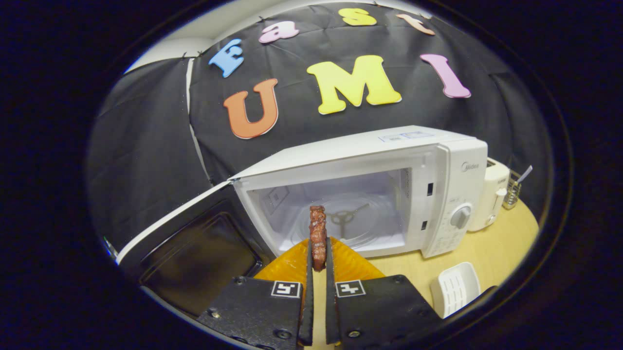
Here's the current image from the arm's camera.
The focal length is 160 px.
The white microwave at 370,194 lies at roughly 18.8 inches from the camera.
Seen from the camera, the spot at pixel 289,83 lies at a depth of 22.5 inches.
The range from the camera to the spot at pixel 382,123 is 21.8 inches.
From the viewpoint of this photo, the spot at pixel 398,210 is 12.2 inches away.
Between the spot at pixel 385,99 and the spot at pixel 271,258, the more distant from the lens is the spot at pixel 385,99.
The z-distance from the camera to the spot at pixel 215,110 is 25.9 inches.
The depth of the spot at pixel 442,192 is 6.4 inches.
